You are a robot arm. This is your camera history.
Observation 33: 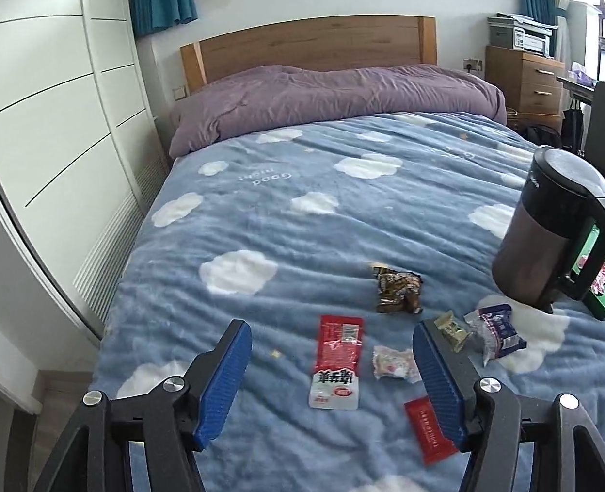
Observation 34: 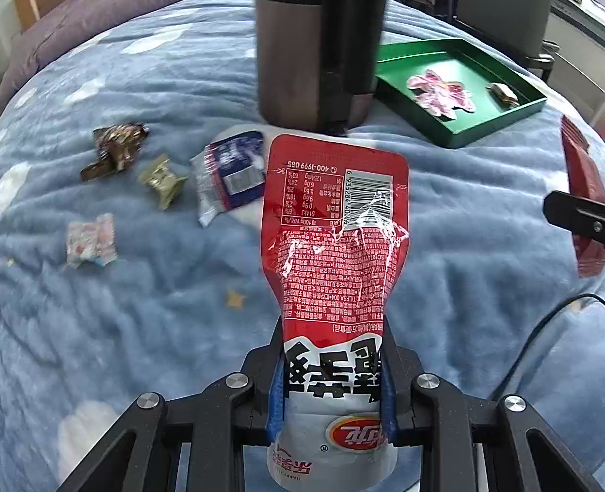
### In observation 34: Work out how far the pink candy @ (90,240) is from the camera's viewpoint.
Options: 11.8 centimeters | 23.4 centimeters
23.4 centimeters

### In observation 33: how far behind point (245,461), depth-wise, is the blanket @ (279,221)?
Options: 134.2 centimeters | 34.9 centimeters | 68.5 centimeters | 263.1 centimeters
34.9 centimeters

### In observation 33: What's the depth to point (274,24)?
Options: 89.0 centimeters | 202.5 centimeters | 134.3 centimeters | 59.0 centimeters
134.3 centimeters

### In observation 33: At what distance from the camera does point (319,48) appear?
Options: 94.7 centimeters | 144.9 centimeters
144.9 centimeters

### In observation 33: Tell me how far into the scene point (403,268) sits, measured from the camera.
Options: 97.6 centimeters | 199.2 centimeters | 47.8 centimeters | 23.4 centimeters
47.8 centimeters

